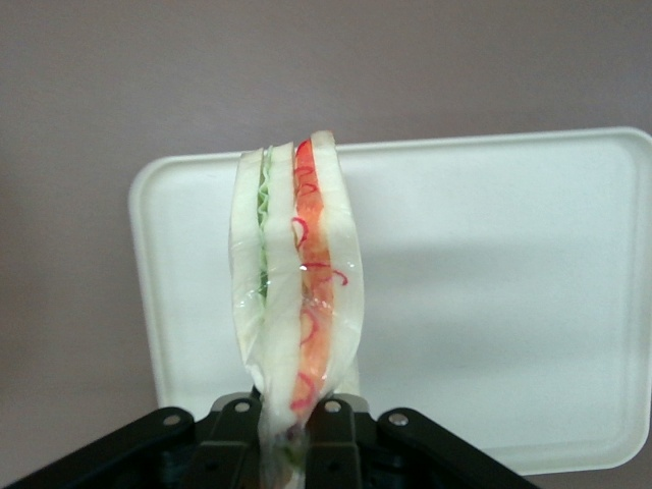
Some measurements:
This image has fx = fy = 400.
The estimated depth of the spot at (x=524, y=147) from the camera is 0.286 m.
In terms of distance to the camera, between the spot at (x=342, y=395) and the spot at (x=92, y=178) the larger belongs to the spot at (x=92, y=178).
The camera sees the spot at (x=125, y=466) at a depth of 0.093 m.
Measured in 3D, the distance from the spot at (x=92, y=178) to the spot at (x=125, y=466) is 0.249 m.
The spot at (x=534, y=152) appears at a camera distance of 0.286 m.
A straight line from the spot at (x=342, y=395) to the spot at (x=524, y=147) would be 0.243 m long.
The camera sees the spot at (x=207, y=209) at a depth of 0.286 m.
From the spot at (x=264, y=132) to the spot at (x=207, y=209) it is 0.069 m.
